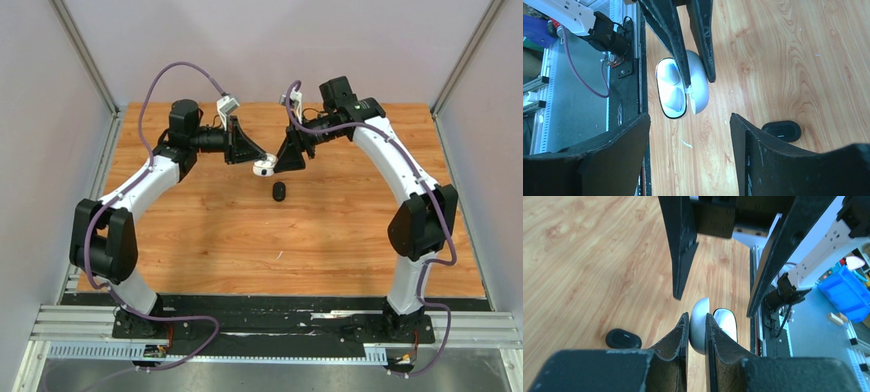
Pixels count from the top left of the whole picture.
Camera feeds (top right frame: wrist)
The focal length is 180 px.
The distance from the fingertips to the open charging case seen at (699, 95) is 3.1cm.
